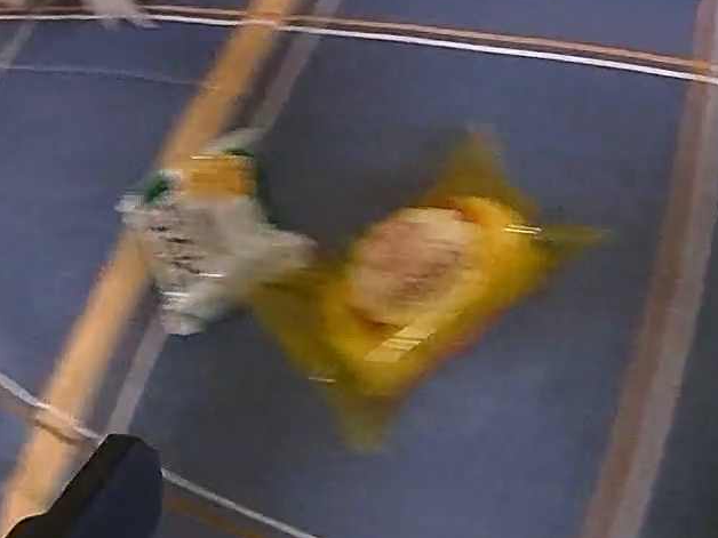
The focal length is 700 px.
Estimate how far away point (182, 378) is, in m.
0.26
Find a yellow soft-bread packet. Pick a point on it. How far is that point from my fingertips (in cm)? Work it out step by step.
Where the fingertips would meet: at (450, 421), depth ≈ 13.1 cm
Yellow soft-bread packet: at (369, 320), depth ≈ 21.6 cm
Ahead = object depth − fingertip depth = 21.6 − 13.1 = 8.5 cm
Right of the fingertips ≈ -2.5 cm
Down from the fingertips ≈ -0.9 cm
Distance = √(ahead² + right² + down²) = √(8.5² + (-2.5)² + (-0.9)²) = 8.9 cm
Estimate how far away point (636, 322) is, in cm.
23.9
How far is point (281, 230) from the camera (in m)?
0.26
